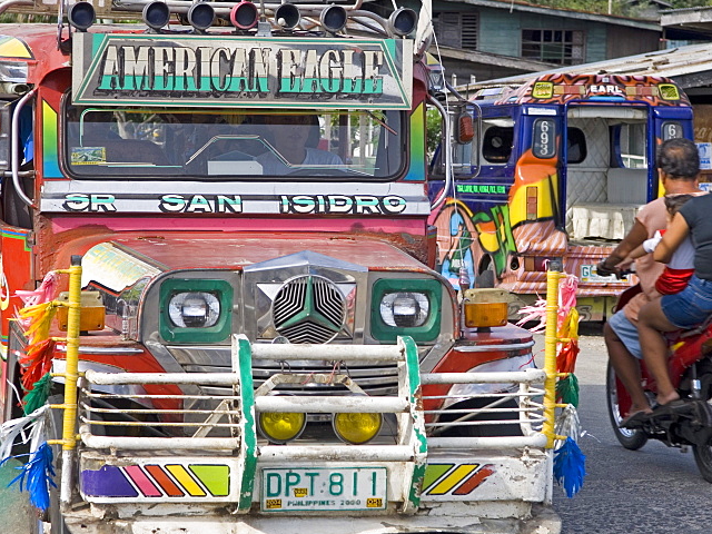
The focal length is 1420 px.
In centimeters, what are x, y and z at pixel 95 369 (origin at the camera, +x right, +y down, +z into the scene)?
(-97, 38, 525)

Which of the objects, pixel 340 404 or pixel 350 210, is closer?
pixel 340 404

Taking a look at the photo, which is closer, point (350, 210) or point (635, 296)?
point (350, 210)

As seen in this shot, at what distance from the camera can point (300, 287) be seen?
5482 millimetres

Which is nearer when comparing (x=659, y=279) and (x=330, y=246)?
(x=330, y=246)

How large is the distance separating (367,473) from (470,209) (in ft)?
35.4

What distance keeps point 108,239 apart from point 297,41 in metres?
1.30

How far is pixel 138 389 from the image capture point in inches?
209

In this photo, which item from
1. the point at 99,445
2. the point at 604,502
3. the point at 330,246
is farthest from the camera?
the point at 604,502

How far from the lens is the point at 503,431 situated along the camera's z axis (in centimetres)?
578

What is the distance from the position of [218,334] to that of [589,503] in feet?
10.1

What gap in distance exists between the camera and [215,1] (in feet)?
27.2

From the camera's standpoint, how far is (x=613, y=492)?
800 cm

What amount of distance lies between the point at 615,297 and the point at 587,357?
1600 mm

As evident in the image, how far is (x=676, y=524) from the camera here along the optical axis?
7.28 metres

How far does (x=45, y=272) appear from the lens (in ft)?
21.3

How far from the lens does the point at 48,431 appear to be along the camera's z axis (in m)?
5.25

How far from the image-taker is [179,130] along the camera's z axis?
6746 millimetres

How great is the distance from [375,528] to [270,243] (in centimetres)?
169

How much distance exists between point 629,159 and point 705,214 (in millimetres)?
10376

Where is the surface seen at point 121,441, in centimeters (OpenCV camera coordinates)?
(-83, 61, 500)

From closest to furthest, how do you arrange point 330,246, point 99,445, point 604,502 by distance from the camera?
point 99,445
point 330,246
point 604,502

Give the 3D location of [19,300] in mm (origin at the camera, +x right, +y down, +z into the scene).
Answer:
(-1463, 148, 6174)
